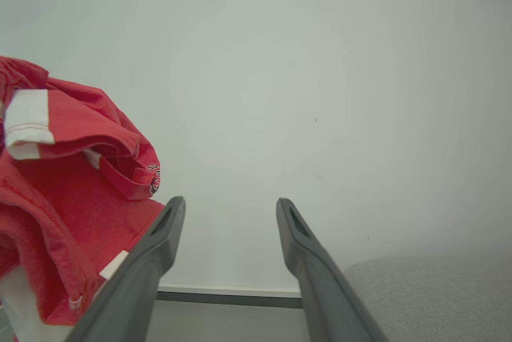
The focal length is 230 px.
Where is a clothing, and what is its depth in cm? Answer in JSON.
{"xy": [40, 189], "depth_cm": 15.1}
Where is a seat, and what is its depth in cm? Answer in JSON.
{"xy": [442, 294], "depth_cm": 32.0}
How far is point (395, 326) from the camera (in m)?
0.305
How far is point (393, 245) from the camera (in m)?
0.678
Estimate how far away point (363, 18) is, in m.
0.527
